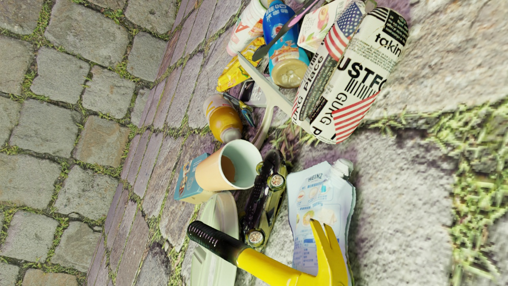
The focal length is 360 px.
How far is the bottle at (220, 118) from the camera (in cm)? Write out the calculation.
Edges: (214, 94), (231, 140)
True size across the line of sight ≈ 10.6 cm
Apparent size = √((231 − 214)² + (140 − 94)²) = 49 px
Distance from the camera = focal length × true size / apparent size = 360 × 10.6 / 49 = 77.9 cm
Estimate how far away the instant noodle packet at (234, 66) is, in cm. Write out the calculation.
Edges: (262, 37), (218, 91)
True size across the line of sight ≈ 15.4 cm
Apparent size = √((262 − 218)² + (91 − 37)²) = 70 px
Distance from the camera = focal length × true size / apparent size = 360 × 15.4 / 70 = 79.2 cm
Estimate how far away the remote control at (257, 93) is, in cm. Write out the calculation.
Edges: (243, 83), (273, 83)
True size across the line of sight ≈ 5.9 cm
Apparent size = 273 − 243 = 30 px
Distance from the camera = focal length × true size / apparent size = 360 × 5.9 / 30 = 70.8 cm
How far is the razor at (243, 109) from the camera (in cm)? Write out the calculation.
Edges: (223, 92), (254, 126)
True size across the line of sight ≈ 9.5 cm
Apparent size = √((254 − 223)² + (126 − 92)²) = 46 px
Distance from the camera = focal length × true size / apparent size = 360 × 9.5 / 46 = 74.3 cm
